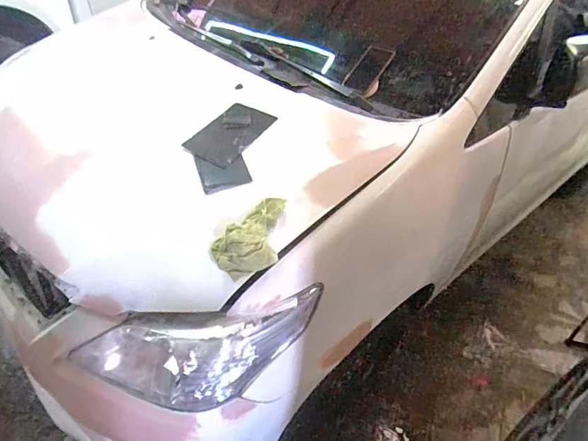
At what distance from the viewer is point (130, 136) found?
3.478 ft

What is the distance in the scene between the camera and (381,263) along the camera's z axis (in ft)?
3.585

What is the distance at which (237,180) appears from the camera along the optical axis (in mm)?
947

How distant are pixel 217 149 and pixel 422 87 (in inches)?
23.72

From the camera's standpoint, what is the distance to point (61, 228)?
0.896m

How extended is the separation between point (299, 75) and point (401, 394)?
128.7 cm

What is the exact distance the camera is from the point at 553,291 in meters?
2.352

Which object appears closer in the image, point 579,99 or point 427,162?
point 427,162

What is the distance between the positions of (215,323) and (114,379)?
0.289 meters

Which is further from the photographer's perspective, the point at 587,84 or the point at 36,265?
the point at 587,84

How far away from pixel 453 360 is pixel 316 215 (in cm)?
147.2

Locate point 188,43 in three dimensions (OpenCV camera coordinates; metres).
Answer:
(-0.379, -0.635, 1.462)

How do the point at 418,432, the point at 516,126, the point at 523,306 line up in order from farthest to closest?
the point at 523,306
the point at 418,432
the point at 516,126

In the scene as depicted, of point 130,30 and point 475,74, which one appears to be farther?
point 130,30

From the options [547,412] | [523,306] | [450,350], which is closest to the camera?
[547,412]

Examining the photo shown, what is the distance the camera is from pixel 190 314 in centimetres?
82.6

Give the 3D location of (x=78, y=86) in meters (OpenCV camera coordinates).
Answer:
(-0.748, -0.466, 1.377)

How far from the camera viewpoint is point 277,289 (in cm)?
86.6

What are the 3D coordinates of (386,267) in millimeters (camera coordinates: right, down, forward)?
(238, 123, 1111)

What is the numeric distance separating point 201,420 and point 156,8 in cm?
168.8

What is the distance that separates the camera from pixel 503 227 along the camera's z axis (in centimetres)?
199.3

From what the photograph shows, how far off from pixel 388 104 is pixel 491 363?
147.0cm

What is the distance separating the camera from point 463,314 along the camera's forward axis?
2.247m
